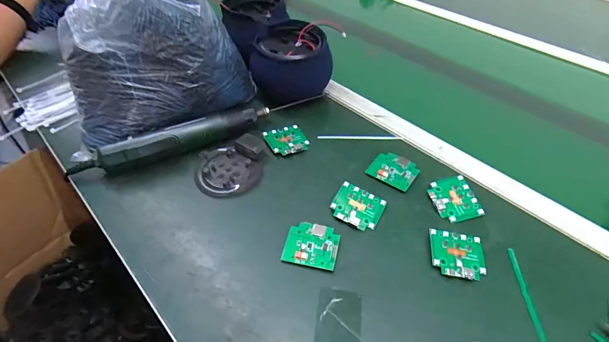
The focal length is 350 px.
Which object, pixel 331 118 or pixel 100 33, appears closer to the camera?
pixel 100 33

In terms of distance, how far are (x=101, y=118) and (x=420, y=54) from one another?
2.059 ft

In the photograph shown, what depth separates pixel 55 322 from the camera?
0.788 m

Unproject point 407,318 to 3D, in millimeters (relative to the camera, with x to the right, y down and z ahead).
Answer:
(104, 148, 356)

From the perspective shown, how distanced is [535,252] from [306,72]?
1.334ft

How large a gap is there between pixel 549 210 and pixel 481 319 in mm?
203

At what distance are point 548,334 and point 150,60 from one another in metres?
0.560

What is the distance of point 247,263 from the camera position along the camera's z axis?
0.393m

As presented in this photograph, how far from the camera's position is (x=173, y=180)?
0.483m

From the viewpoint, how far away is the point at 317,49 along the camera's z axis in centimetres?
57.5

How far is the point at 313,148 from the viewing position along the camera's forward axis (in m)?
0.532

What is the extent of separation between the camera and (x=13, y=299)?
0.783 m

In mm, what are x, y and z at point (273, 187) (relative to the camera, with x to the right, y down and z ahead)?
(-42, 23, 479)

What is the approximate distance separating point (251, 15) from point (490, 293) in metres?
0.577

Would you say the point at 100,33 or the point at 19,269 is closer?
the point at 100,33

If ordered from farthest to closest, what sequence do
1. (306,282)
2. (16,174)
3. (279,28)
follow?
(16,174)
(279,28)
(306,282)

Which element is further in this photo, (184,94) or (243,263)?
(184,94)

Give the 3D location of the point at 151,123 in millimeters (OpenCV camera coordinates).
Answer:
(-224, -70, 517)

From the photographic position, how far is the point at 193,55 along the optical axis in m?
0.482

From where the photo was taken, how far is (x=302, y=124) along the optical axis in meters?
0.560

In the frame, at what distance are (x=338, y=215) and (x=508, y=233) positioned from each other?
0.665 ft

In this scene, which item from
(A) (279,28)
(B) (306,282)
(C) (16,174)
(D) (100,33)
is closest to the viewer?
(B) (306,282)

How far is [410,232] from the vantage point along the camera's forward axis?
1.394 ft
